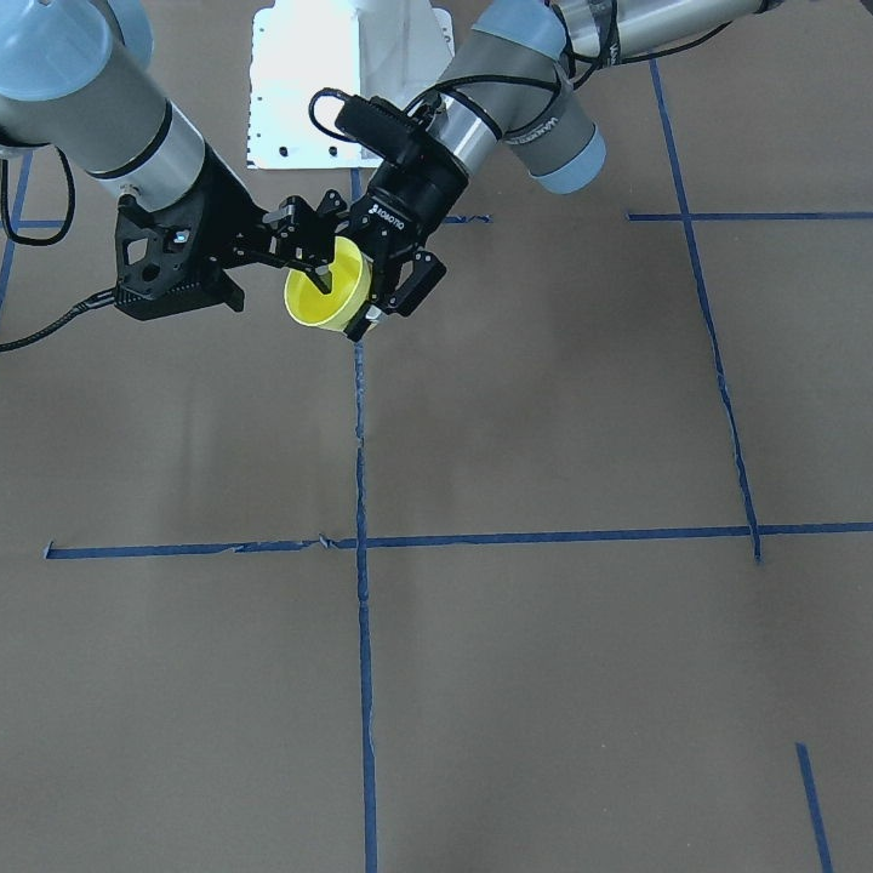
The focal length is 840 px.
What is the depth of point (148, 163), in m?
0.55
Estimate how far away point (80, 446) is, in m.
0.86
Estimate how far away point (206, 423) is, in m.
0.88
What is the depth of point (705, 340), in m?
0.96
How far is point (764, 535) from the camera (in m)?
0.86
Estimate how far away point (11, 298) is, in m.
0.93
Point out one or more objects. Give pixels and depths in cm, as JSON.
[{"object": "yellow plastic cup", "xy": [349, 266], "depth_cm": 76.8}]
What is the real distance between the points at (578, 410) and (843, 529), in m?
0.29
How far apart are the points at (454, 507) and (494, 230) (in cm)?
35.7
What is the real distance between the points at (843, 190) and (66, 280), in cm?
95.0
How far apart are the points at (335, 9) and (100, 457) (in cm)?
53.9
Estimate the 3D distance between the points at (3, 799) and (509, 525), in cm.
52.2
